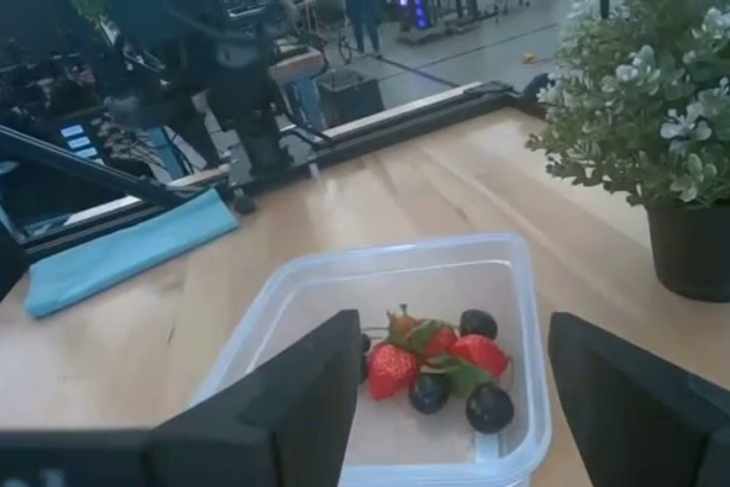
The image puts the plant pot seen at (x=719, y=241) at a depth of 10.3 inches.
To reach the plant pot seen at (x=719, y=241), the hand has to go right.
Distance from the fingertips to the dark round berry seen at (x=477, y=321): 8.1 inches.
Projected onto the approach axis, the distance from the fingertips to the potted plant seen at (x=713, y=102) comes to 4.4 inches.
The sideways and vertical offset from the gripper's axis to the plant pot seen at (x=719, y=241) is 6.3 inches to the right and 1.1 inches down.
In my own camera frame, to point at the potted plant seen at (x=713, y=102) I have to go up.
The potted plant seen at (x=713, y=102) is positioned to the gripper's right.
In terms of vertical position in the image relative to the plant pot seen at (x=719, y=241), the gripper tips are further down.
